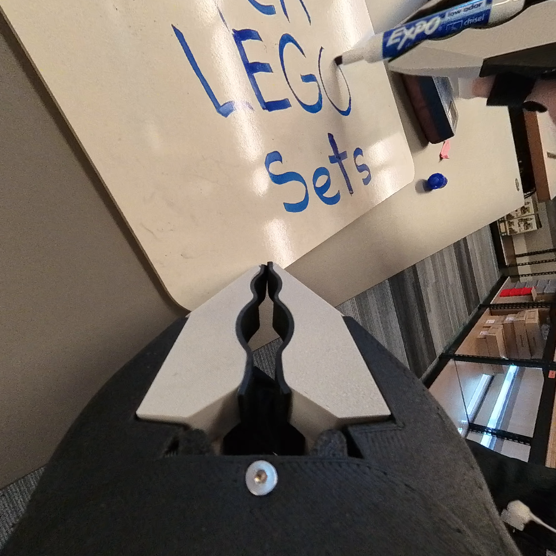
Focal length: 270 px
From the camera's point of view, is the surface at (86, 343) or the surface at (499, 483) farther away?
the surface at (499, 483)
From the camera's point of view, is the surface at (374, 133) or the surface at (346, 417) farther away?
the surface at (374, 133)
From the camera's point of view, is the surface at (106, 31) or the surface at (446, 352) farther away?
the surface at (446, 352)
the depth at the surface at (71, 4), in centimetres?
11.2 centimetres
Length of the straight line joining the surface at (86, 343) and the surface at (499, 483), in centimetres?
53.0 centimetres
